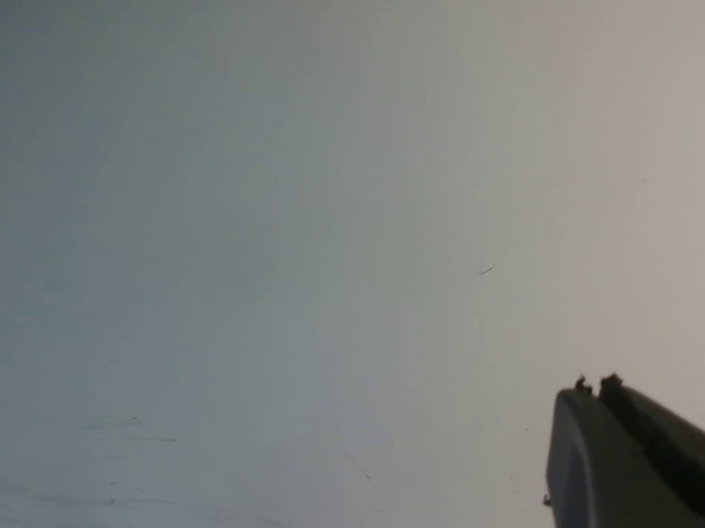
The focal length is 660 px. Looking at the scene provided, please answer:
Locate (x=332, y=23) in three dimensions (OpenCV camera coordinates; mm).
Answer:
(-16, -190, 528)

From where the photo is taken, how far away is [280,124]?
531mm

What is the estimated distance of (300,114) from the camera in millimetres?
530

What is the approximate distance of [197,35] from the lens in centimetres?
53.4

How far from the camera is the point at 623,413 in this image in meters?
0.100

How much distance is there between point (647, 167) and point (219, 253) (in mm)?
337

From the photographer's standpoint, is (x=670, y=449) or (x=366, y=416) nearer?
(x=670, y=449)

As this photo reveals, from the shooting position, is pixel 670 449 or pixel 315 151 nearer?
pixel 670 449

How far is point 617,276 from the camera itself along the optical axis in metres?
0.516

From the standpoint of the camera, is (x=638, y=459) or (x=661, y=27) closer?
(x=638, y=459)

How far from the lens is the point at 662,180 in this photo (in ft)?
1.689

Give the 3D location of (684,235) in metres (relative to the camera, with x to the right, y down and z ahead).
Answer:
(0.250, -0.021, 0.514)

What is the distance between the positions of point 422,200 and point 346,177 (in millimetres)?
63

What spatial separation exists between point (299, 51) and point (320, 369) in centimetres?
25.3

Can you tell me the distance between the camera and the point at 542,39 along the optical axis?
520mm

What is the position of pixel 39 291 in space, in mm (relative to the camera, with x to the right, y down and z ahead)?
(-257, 23, 542)

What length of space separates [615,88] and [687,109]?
2.16 inches

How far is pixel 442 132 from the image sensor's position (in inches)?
20.62

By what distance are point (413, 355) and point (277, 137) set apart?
20.4 cm

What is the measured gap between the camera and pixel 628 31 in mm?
515

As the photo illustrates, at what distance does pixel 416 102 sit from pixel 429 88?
0.015m
